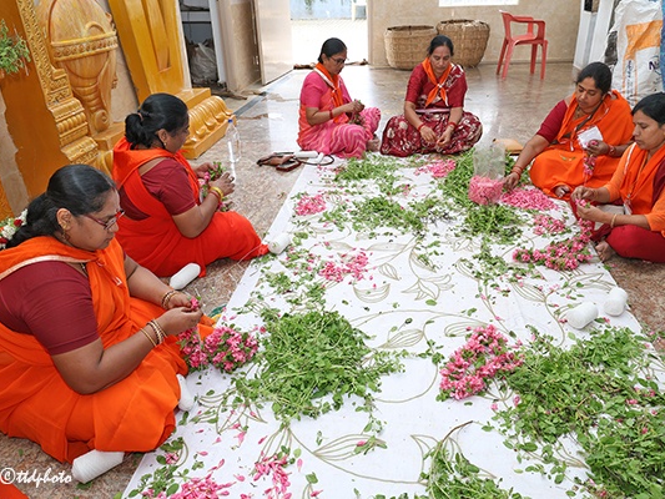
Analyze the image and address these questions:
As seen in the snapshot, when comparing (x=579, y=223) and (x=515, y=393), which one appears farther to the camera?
(x=579, y=223)

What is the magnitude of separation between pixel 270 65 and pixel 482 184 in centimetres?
570

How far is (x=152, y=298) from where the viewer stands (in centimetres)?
217

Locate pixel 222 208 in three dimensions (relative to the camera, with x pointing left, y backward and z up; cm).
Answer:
(79, -369, 29)

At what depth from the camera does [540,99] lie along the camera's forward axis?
6.56 metres

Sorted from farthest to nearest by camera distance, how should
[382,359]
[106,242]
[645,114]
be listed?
[645,114] > [382,359] > [106,242]

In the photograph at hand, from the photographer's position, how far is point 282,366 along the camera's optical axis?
2.13 m

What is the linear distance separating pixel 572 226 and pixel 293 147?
284 cm

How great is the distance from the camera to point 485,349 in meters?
2.15

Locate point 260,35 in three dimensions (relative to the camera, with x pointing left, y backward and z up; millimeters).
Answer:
(1088, -7686, 3230)

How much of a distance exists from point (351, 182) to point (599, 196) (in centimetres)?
180

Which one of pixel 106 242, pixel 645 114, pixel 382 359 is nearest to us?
pixel 106 242

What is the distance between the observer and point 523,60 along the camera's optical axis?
9.18 metres

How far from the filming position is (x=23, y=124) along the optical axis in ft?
11.3

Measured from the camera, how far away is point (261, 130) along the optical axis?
5.77m

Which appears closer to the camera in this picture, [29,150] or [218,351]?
[218,351]

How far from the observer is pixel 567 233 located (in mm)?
3124

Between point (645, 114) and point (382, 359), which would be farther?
point (645, 114)

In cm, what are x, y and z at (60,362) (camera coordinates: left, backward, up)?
(84, -160, -35)

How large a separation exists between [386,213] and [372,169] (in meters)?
0.90

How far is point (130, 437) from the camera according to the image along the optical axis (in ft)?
5.66

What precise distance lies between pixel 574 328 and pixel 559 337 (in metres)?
0.11

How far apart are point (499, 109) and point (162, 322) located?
5.47 metres
